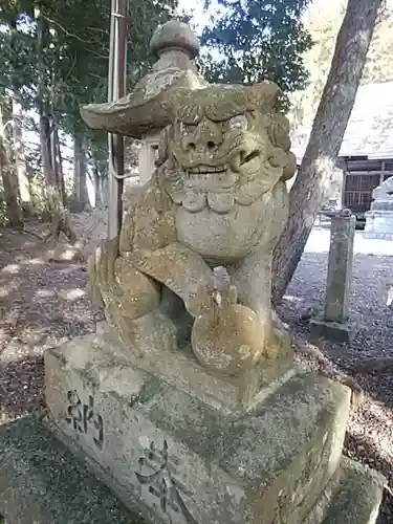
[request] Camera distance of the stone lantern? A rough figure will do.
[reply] 6 ft
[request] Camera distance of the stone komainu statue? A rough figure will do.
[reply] 4 ft
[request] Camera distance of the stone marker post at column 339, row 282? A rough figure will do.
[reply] 11 ft
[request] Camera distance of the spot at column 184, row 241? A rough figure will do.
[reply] 5 ft
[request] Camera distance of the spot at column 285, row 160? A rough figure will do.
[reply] 4 ft
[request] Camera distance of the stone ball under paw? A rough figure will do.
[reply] 4 ft
